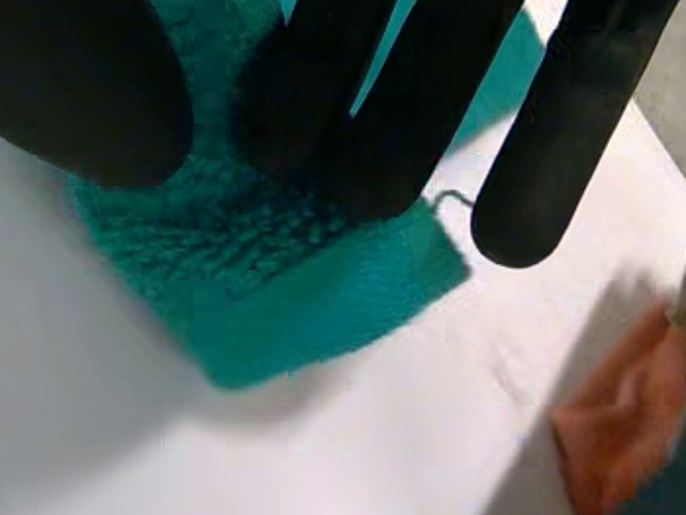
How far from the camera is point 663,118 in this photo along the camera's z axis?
1.860 feet

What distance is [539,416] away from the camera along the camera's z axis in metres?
0.25

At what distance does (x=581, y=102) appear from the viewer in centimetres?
12.0

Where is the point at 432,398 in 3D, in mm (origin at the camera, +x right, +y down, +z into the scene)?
(24, 38, 212)

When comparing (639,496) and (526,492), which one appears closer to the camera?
(639,496)

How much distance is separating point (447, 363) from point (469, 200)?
3.19 inches

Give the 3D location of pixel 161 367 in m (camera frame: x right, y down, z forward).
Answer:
(-0.036, 0.022, 0.152)

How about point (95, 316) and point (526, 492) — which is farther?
point (526, 492)

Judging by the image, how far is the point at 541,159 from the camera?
0.12 meters

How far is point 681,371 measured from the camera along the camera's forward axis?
0.27m

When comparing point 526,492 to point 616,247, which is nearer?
point 526,492

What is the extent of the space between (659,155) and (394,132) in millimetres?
472

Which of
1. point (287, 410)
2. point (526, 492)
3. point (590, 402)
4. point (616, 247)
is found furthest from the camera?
point (616, 247)

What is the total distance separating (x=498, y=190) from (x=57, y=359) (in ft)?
0.27

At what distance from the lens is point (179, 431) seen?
14.8 centimetres

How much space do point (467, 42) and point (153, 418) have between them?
88 millimetres

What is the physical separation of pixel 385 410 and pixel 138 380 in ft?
0.23

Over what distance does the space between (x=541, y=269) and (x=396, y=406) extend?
0.13 m

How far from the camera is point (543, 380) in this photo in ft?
0.86

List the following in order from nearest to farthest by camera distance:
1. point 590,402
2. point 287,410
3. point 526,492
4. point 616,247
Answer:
point 287,410
point 526,492
point 590,402
point 616,247

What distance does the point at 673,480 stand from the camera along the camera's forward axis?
0.15 meters

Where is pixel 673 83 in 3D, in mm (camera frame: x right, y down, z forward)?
(231, -123, 558)

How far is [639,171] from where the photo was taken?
48.4cm
